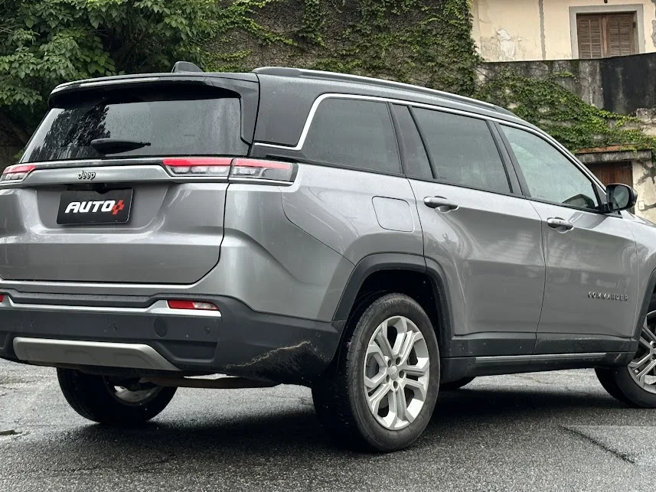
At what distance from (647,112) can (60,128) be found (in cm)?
1316

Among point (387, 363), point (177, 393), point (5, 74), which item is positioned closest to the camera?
point (387, 363)

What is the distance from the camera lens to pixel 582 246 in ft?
18.5

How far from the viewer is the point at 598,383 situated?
25.6 feet

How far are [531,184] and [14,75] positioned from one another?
31.8 ft

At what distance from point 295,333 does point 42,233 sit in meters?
1.26

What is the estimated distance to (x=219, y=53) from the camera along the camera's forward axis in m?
16.6

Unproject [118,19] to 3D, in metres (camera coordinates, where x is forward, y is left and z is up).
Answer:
(13.21, 2.90, 3.13)

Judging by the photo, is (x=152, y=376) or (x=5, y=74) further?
(x=5, y=74)

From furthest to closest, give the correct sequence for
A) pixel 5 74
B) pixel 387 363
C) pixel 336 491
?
pixel 5 74 → pixel 387 363 → pixel 336 491

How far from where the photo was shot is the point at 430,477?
13.3 ft

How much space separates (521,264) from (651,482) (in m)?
1.50

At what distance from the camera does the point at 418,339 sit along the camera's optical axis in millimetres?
4592

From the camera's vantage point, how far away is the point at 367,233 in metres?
4.30

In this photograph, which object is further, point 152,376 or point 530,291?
point 530,291

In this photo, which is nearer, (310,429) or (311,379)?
(311,379)

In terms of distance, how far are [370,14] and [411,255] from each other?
1309 centimetres

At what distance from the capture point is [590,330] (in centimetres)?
569

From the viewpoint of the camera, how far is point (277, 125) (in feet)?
13.6

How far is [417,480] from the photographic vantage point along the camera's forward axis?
3.99m

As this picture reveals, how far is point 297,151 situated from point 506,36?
1770 cm

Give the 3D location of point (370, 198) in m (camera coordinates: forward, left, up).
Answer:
(4.40, -0.20, 0.22)

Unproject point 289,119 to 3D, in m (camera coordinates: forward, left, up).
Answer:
(4.22, 0.17, 0.56)
